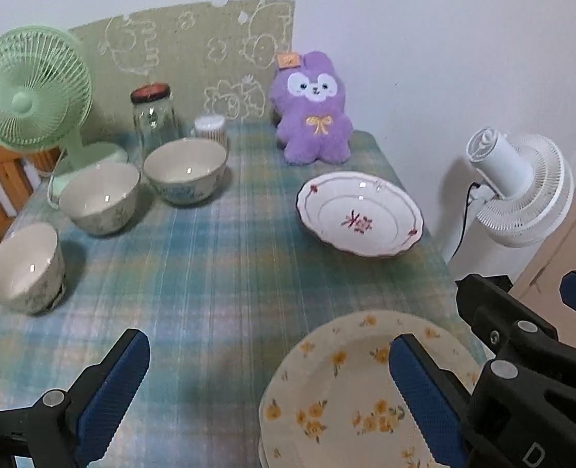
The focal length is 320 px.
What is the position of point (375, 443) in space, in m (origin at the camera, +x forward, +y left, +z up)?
(0.221, -0.078, -0.177)

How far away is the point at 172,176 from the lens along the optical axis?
1.519ft

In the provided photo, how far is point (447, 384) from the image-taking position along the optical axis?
0.075 metres

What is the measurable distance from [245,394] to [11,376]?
0.933 feet

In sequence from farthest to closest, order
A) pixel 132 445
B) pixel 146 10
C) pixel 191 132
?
pixel 191 132 → pixel 146 10 → pixel 132 445

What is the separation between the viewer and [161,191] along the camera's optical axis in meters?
0.412

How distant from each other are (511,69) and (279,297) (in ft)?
2.555

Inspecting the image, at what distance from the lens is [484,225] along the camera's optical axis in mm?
655

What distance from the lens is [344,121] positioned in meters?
0.534

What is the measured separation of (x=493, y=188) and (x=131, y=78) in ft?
2.655

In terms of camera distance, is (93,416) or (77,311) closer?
(93,416)

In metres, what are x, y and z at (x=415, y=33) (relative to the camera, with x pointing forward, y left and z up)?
(0.525, -0.269, 0.414)

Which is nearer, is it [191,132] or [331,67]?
[331,67]

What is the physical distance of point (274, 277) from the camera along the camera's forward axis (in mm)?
370

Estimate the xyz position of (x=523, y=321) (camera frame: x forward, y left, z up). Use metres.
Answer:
(0.077, -0.075, -0.026)

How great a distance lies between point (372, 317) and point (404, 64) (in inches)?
21.74

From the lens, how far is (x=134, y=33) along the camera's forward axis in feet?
1.543

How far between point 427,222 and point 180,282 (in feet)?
2.593

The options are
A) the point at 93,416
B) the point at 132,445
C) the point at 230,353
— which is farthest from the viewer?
the point at 230,353

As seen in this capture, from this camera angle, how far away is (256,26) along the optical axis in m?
0.504

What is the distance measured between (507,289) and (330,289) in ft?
4.169

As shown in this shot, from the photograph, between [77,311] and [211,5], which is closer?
[77,311]

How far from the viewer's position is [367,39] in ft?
1.754
